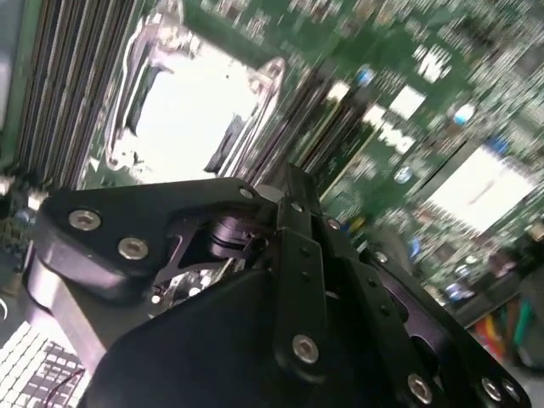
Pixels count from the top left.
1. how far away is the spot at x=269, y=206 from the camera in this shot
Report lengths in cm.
About 12.9 cm
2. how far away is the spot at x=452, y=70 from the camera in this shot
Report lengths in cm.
About 16.3 cm
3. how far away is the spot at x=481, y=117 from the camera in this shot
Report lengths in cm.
About 17.4 cm
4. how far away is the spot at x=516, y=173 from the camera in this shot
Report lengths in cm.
About 18.0 cm
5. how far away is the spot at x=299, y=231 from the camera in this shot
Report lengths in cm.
About 11.3 cm
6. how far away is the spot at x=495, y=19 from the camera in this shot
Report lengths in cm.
About 15.1 cm
